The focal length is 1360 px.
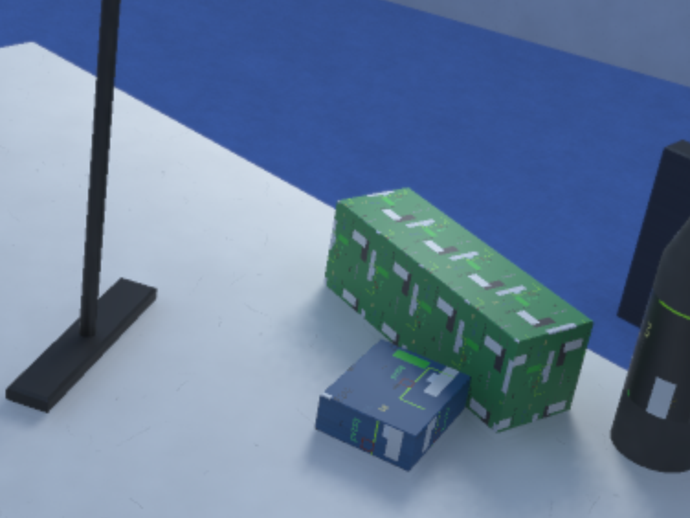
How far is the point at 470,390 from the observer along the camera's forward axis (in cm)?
91.8

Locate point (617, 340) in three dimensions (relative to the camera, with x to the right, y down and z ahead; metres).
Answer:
(0.549, 0.164, 2.778)

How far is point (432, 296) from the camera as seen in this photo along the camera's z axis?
934 mm

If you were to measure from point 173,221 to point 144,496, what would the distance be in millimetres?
344

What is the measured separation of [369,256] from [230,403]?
0.165 meters

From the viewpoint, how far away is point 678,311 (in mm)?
846

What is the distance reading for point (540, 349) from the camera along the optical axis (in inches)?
34.94

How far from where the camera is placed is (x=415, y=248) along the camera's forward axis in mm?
959

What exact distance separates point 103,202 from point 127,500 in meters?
0.192

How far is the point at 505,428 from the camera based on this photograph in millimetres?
908

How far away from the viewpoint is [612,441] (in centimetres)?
91.7

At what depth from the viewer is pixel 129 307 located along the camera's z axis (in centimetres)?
94.9

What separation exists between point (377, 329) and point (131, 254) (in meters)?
0.199

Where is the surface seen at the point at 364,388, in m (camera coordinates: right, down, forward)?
(0.012, 0.083, 0.878)

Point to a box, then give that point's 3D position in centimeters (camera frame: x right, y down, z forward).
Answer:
(457, 305), at (7.5, 3.1, 91.3)
